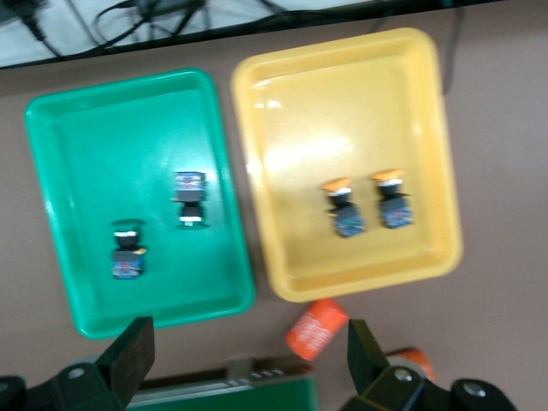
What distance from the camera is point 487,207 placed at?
476mm

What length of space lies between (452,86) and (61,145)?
554mm

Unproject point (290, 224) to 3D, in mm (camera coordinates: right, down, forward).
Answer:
(21, 26, 474)

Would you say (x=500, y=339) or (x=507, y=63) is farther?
(x=500, y=339)

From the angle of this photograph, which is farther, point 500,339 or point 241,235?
point 500,339

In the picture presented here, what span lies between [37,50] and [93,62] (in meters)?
0.078

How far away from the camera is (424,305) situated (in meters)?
0.485

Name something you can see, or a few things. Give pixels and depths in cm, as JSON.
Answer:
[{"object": "yellow tray", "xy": [428, 103], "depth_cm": 44.2}, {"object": "green tray", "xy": [69, 171], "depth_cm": 46.2}]

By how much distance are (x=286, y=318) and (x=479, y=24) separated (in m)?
0.496

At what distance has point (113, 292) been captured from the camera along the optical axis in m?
0.476

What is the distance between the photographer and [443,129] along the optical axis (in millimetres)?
438

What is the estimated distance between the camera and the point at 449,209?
1.481ft

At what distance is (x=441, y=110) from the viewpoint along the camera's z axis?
46.4 centimetres

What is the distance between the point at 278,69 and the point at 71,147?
307 mm

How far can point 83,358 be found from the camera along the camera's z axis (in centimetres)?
48.3

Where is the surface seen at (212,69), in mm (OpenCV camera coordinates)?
(-87, -188, 453)

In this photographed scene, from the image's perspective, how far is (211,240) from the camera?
18.62 inches
